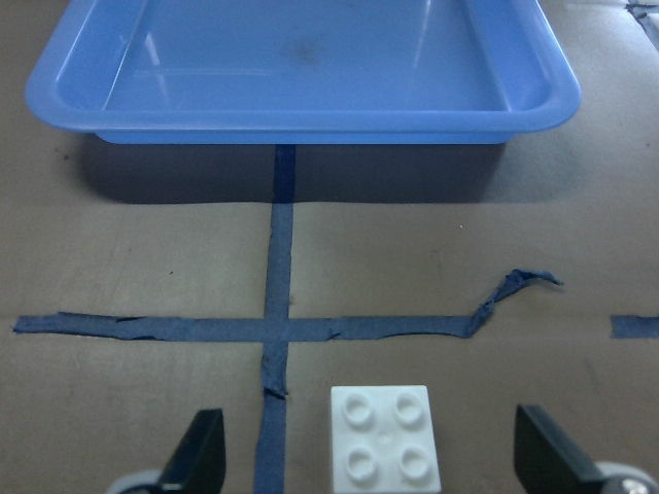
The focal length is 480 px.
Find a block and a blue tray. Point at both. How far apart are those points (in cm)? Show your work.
Block: pixel (383, 439), depth ~ 15.1 cm
Blue tray: pixel (131, 71), depth ~ 28.0 cm
Difference in the image plane ~ 21.3 cm
Depth difference = 28.0 - 15.1 = 12.9 cm
Distance = sqrt(difference in the image plane**2 + depth difference**2) = sqrt(21.3**2 + 12.9**2) = 24.9 cm
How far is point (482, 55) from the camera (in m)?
0.29
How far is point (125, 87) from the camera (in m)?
0.27
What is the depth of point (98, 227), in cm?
21.6
